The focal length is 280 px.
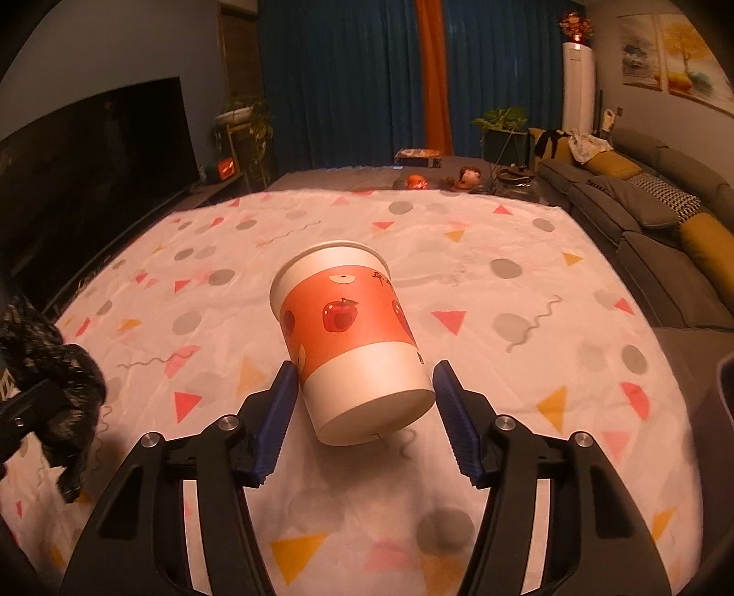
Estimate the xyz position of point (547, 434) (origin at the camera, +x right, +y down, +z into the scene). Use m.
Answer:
(0.105, 0.077, 0.125)

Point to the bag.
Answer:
(82, 382)

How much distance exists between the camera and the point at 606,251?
1.07 metres

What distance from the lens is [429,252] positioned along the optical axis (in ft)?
0.90

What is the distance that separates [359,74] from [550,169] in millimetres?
2059

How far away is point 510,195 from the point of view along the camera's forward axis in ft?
2.21

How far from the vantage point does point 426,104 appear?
2.35 metres

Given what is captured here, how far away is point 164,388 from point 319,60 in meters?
3.29

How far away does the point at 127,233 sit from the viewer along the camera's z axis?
1.13m

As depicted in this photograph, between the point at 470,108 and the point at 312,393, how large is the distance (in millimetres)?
3161

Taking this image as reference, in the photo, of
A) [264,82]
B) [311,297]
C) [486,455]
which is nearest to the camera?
[486,455]

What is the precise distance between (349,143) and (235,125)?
139.4 cm

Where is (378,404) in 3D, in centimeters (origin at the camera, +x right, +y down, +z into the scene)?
(0.4, 3.4, 8.9)

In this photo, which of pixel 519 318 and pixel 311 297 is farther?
pixel 519 318

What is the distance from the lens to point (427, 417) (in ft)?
0.48

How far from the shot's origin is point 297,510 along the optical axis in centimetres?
10.9

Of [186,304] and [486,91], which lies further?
[486,91]

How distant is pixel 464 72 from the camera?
6.685ft
